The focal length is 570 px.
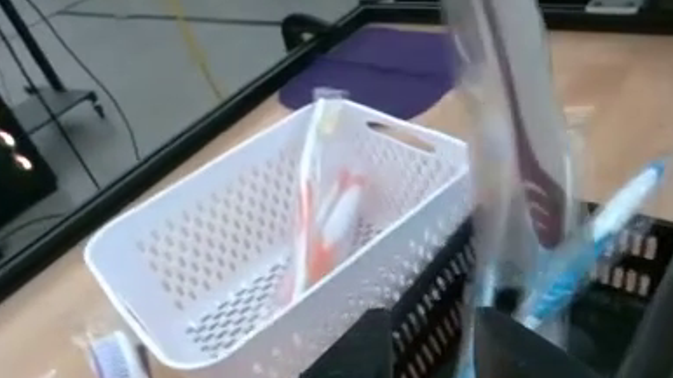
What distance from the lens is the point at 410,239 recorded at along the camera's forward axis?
0.937 ft

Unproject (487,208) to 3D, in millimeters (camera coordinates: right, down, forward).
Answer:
(87, 11, 320)

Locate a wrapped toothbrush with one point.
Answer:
(503, 101)

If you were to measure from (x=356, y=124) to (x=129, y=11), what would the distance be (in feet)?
15.01

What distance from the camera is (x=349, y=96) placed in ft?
1.93

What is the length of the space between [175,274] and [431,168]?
17.8 centimetres

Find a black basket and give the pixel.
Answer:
[635,258]

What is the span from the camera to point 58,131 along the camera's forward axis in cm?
294.7

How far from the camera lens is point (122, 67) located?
3534 millimetres

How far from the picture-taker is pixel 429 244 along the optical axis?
0.30 metres

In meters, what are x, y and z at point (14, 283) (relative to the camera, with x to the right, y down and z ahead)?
(-0.254, 0.075, 0.459)

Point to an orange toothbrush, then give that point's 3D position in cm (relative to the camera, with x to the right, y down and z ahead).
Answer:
[328,206], at (-0.5, 1.2, 38.4)

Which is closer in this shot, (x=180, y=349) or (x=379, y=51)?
(x=180, y=349)

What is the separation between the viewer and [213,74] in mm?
3117

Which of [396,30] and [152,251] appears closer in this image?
[152,251]

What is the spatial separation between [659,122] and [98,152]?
103.17 inches

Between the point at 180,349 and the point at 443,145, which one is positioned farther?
the point at 180,349

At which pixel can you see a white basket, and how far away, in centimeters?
(234, 239), 39.3 centimeters

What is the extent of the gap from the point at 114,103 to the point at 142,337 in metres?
3.08

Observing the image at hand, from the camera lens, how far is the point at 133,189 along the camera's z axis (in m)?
0.53

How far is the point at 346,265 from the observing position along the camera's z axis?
262mm
